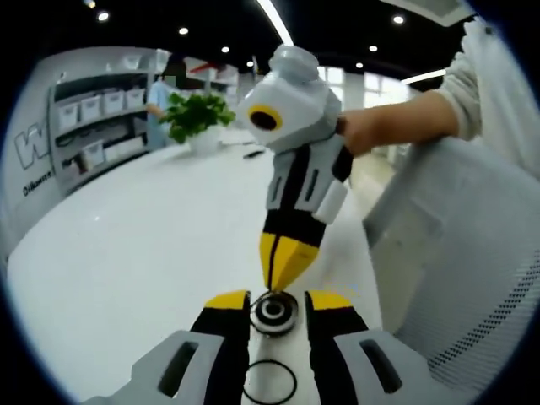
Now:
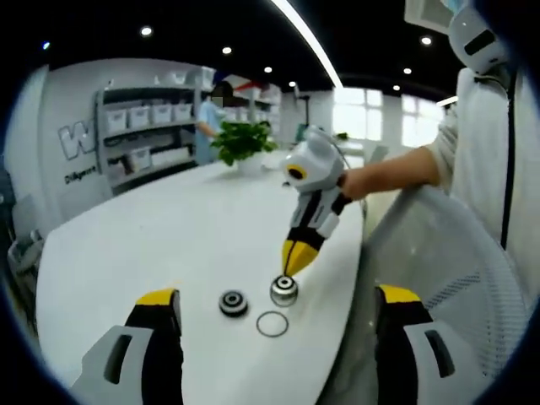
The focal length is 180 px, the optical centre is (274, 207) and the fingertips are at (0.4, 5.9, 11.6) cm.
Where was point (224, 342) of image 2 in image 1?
out of view
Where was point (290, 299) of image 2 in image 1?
[287, 336]
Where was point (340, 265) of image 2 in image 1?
[343, 266]
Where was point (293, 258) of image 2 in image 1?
[279, 264]
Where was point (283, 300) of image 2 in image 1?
[275, 340]
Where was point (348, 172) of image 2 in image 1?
[346, 115]
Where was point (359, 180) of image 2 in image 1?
[363, 127]
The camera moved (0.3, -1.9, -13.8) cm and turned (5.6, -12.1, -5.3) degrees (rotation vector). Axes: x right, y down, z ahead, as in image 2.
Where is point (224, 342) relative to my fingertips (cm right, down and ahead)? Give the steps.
Same point in image 1: out of view, so can't triangulate
Depth by eye: about 18.2 cm
Right of the camera: about -6.6 cm
Down from the camera: about 17.8 cm
Offset = (right, down, depth) - fingertips = (-6.6, 17.8, 18.2) - (0.4, 5.9, 11.6) = (-7.0, 11.9, 6.6) cm
Between the fingers? no
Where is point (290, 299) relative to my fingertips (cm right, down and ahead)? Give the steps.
Same point in image 1: (287, 336)
Lens distortion: too large to triangulate
Depth by eye: about 24.5 cm
Right of the camera: about 2.4 cm
Down from the camera: about 13.8 cm
Offset = (right, down, depth) - fingertips = (2.4, 13.8, 24.5) - (0.4, 5.9, 11.6) = (2.0, 7.9, 12.9) cm
Between the fingers? no
